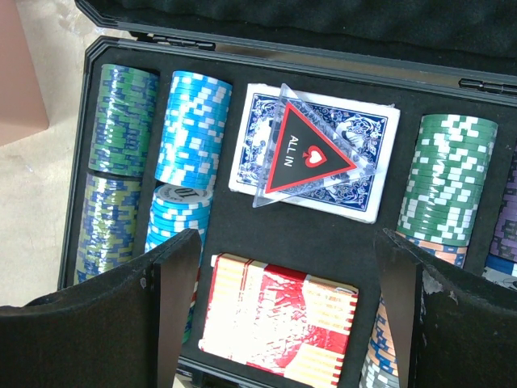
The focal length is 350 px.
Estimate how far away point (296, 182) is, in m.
0.197
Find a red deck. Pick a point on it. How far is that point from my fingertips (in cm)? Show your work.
Where the fingertips would meet: pixel (287, 235), depth ~ 15.0 cm
Red deck: pixel (277, 323), depth ~ 21.2 cm
Forward = object depth - fingertip depth = 21.2 - 15.0 = 6.2 cm
Right of the fingertips ~ -0.7 cm
Down from the fingertips ~ 6.0 cm
Distance = sqrt(forward**2 + right**2 + down**2) = sqrt(6.2**2 + (-0.7)**2 + 6.0**2) = 8.7 cm
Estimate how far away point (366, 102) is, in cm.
20.1
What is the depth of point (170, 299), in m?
0.111
